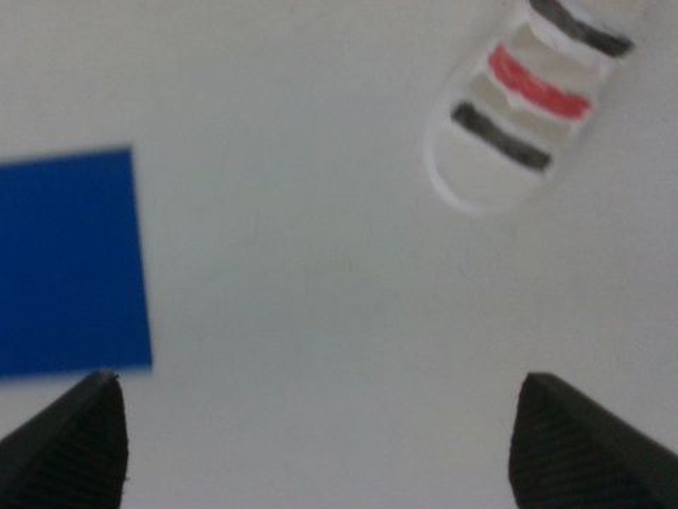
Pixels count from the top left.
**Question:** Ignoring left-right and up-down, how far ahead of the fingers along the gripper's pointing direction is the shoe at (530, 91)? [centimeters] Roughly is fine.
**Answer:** 13 cm

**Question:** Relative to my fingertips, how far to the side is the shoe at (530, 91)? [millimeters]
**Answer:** 81 mm right

